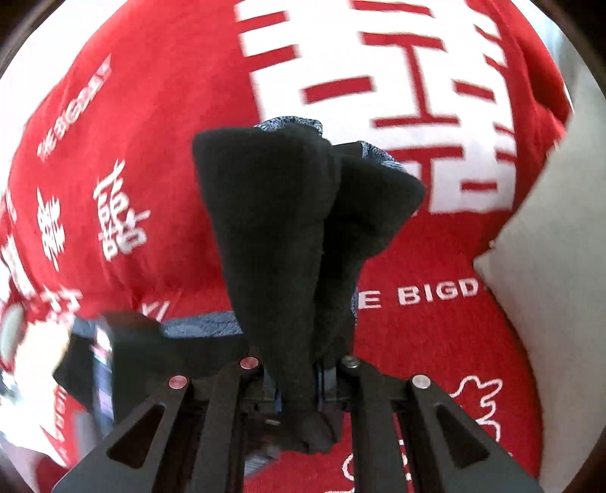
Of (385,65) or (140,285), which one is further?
(140,285)

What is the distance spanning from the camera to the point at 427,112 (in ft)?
0.591

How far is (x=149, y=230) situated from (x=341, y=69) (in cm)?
31.3

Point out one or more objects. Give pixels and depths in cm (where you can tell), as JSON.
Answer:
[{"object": "black pants", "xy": [272, 234]}, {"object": "red blanket", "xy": [158, 124], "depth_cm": 21.3}, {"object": "white pillow", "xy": [550, 265]}]

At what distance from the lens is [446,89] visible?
0.161m

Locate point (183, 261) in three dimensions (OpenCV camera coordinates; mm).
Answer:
(-168, 8, 315)

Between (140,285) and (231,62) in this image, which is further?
(140,285)

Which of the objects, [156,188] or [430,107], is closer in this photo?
[430,107]

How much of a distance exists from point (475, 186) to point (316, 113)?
20.6 centimetres

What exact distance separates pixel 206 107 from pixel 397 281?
30.6 centimetres

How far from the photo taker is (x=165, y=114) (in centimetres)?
20.7

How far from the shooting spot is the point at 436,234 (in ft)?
0.839

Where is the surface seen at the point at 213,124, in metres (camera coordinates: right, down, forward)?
(-0.090, -0.142, 0.211)

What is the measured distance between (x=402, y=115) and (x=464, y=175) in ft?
0.336

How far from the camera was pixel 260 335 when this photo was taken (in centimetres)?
6.6

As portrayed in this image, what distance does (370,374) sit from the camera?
7.0cm

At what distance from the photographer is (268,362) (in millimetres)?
69

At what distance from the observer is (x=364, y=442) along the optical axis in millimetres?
42
